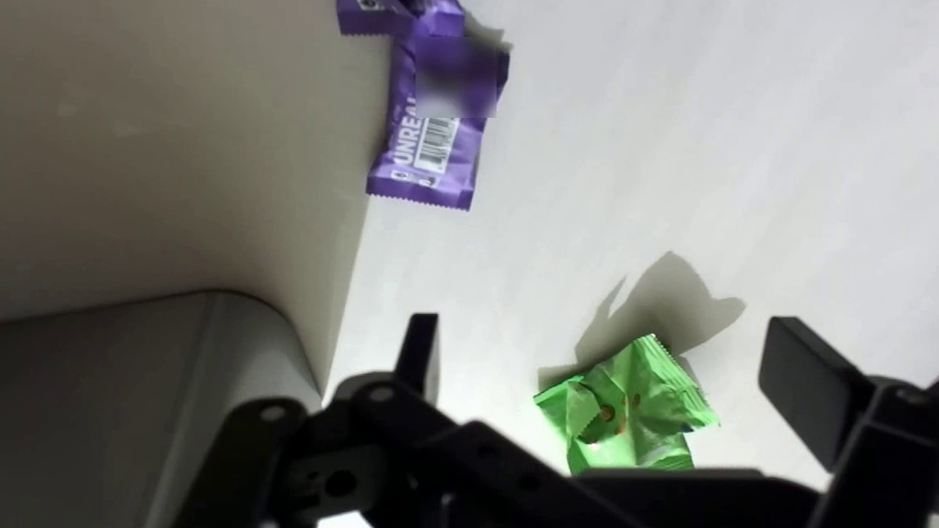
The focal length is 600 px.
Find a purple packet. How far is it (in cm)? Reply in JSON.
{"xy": [425, 167], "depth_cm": 26.0}
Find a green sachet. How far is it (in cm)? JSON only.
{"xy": [625, 408], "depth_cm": 33.5}
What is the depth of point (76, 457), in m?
0.225
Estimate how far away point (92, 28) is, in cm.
21.9
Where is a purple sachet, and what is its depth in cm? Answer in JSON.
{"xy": [388, 6], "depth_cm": 21.9}
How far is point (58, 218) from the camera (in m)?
0.261
